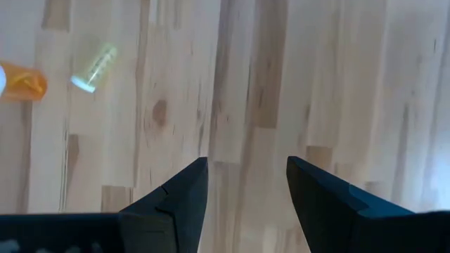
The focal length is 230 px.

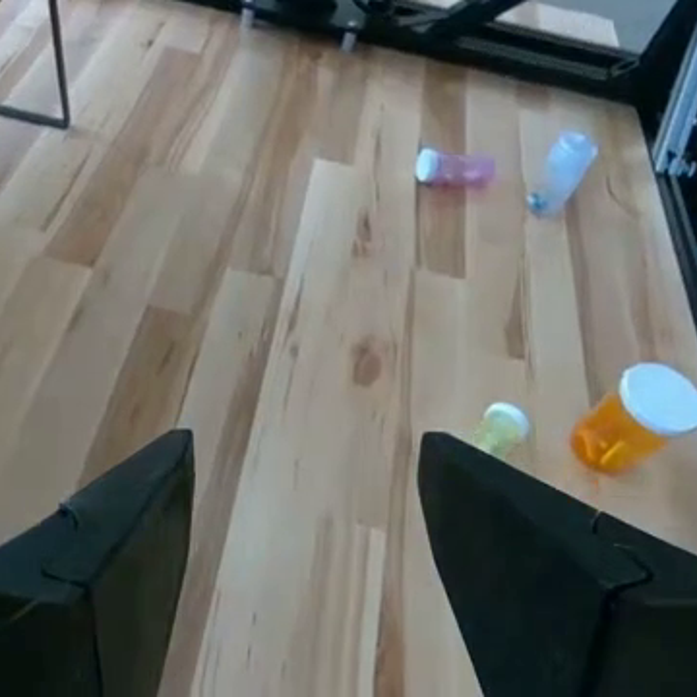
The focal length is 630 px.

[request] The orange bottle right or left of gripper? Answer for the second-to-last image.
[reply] Left
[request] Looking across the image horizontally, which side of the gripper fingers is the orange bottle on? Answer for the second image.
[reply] Right
